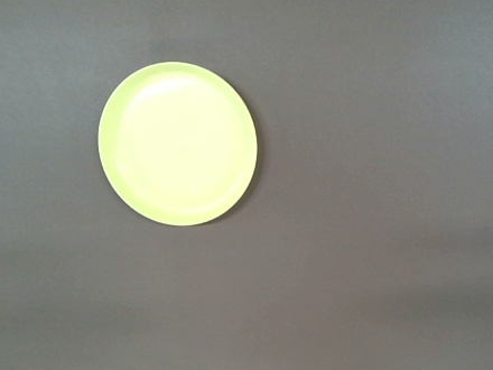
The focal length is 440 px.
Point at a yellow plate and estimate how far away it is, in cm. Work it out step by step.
Pixel: (177, 130)
Endpoints: (177, 63), (177, 224)
Size in pixels = 224 - 63 = 161 px
Real size: about 18.6 cm
Depth = focal length * real size / size in pixels = 440 * 18.6 / 161 = 50.8 cm
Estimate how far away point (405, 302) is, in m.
0.562
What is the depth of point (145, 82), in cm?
49.4
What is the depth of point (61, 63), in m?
0.498
